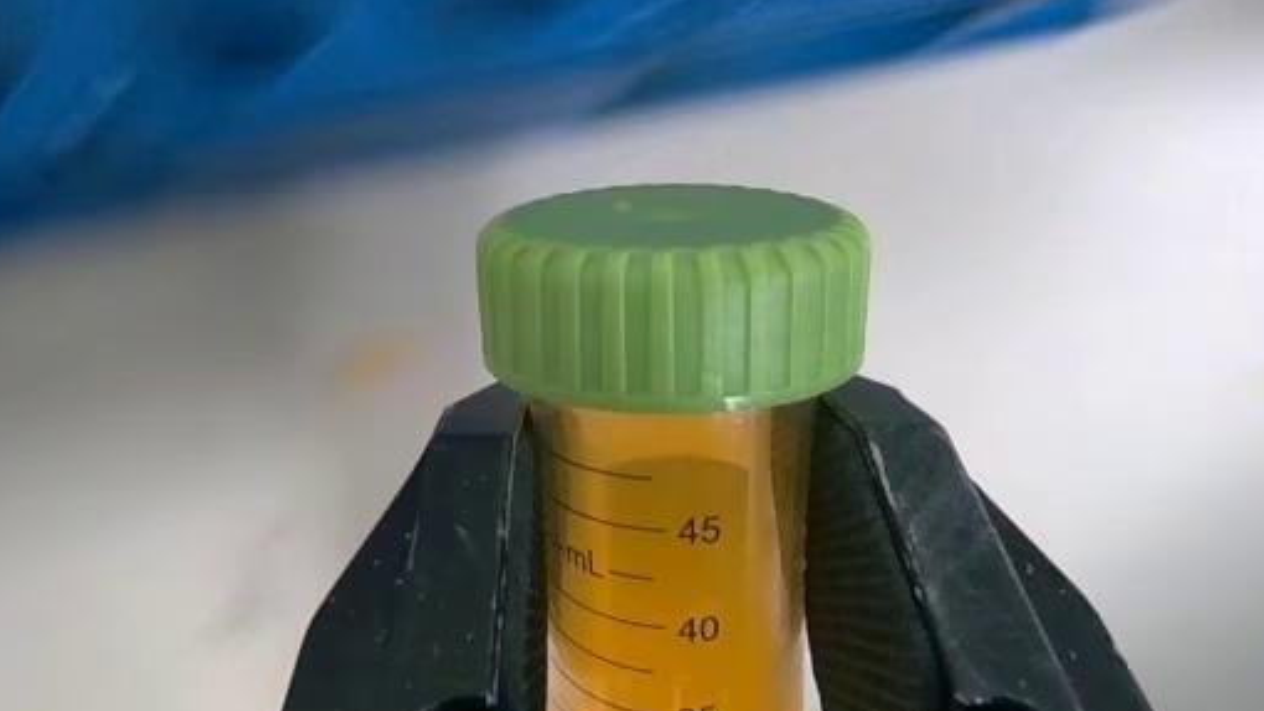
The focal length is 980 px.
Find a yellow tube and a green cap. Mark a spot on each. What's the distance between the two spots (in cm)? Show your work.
Yellow tube: at (675, 511), depth: about 7.9 cm
Green cap: at (658, 298), depth: about 7.0 cm
Difference in the image plane: about 1.7 cm
Depth difference = 7.9 - 7.0 = 0.9 cm
Total distance = sqrt(difference in the image plane^2 + depth difference^2) = sqrt(1.7^2 + 0.9^2) = 1.9 cm
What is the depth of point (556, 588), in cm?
8.7
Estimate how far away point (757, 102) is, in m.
0.179
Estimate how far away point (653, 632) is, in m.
0.082
